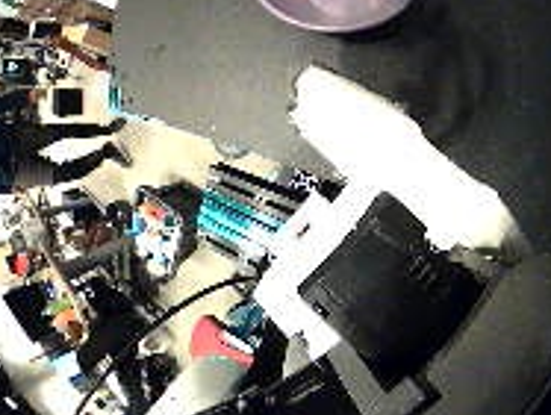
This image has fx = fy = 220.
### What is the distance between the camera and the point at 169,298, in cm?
216.0 cm, roughly.

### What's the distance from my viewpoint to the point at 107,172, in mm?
1874 mm or so.

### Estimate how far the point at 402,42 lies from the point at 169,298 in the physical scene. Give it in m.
~2.564 m

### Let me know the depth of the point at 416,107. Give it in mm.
Estimated at 226 mm.

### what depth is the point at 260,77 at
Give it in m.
Its depth is about 0.271 m.

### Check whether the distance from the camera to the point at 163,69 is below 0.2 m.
nope

